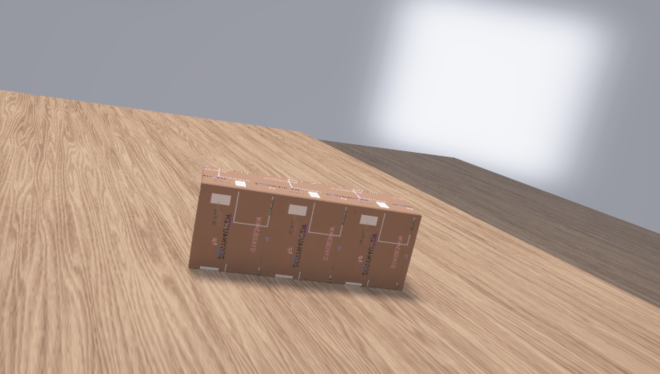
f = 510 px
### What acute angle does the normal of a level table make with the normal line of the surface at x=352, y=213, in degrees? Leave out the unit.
90

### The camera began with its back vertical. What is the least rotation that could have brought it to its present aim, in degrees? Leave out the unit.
13

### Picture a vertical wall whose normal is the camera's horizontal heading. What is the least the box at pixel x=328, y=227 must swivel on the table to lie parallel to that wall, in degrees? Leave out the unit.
12

